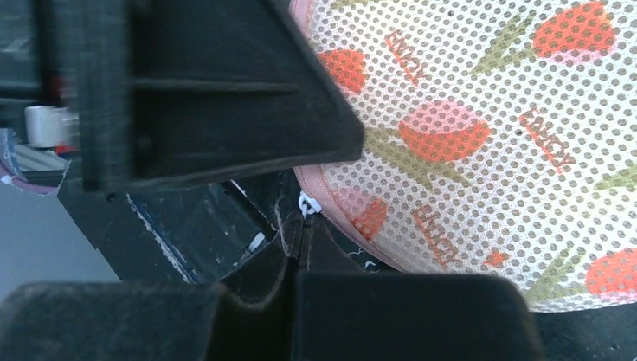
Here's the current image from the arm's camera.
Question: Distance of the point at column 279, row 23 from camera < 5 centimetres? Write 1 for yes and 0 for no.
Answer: 0

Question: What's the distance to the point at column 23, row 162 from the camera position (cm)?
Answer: 33.7 centimetres

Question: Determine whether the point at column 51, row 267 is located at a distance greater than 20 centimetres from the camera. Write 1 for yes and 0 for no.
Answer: 1

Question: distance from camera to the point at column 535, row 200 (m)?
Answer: 0.117 metres

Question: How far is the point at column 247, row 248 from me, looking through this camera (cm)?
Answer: 23.3 centimetres

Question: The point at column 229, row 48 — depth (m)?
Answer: 0.097 metres

